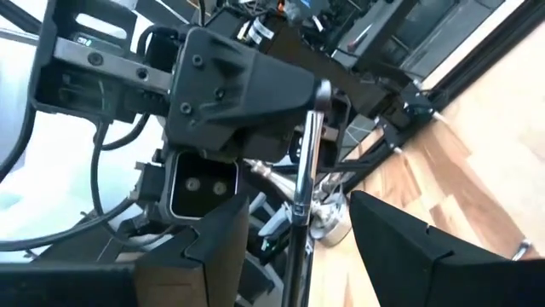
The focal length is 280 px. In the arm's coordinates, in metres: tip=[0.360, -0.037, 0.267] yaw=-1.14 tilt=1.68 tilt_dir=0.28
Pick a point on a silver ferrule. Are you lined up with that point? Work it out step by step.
Silver ferrule: at (305, 182)
Where the gripper would land if it went straight down: (304, 199)
Error right in the picture ≈ 0.006 m
Error up in the picture ≈ -0.003 m
Picture right, in the arm's axes = (cos(yaw), sin(yaw)) = (cos(-1.14), sin(-1.14)) = (0.418, -0.909)
Picture up, in the arm's axes = (-sin(yaw), cos(yaw)) = (0.909, 0.418)
Move = error right × picture right + error up × picture up = 0.006 × (0.418, -0.909) + (-0.003) × (0.909, 0.418) = (0.000, -0.007) m
Goal = tip + move = (0.360, -0.037) + (0.000, -0.007) = (0.360, -0.044) m
Distance to move = √(0.000² + (-0.007)²) = 0.007 m
Lined up (within 0.02 m)? 0.007 < 0.02, so yes
